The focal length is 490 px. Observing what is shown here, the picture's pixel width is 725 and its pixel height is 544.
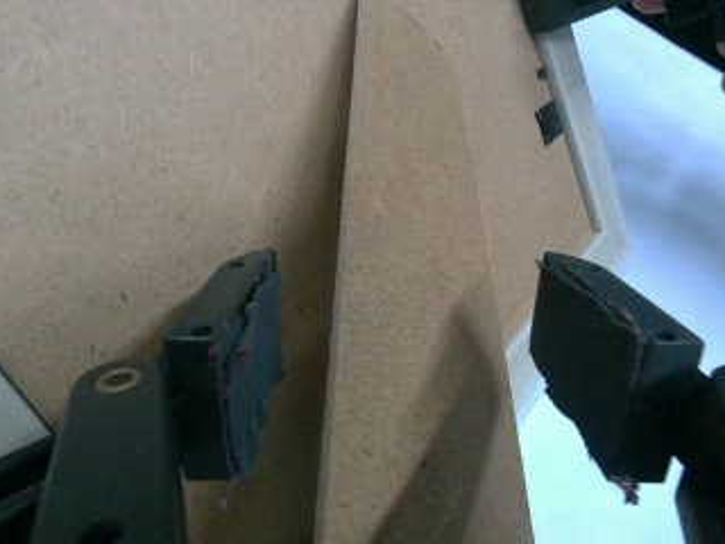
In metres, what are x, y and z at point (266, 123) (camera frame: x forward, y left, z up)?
(0.135, 0.027, 0.041)

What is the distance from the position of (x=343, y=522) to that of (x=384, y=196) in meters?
0.060

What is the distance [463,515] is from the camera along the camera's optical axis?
74mm

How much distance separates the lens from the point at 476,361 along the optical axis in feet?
0.299

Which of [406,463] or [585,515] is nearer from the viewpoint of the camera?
[406,463]

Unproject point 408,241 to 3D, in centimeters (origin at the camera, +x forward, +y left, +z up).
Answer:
(9.8, -0.9, 0.6)

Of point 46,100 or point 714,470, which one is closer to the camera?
point 714,470

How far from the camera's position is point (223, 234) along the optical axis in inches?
4.97

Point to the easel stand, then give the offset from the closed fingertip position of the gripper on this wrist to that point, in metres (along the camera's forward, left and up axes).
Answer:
(415,341), offset (-0.027, 0.000, -0.004)

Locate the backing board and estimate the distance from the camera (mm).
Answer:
(109,146), 110 mm

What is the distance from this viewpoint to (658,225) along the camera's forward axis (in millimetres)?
281

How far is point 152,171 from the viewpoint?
11.6cm

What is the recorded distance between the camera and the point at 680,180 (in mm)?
312

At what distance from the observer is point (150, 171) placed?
115 millimetres

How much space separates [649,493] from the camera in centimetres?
18.8

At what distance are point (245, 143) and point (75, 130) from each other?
0.132 ft

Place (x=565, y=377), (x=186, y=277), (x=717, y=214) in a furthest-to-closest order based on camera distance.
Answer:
(x=717, y=214) → (x=186, y=277) → (x=565, y=377)

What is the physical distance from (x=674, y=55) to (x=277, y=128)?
422 millimetres

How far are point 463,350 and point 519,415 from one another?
0.388 ft
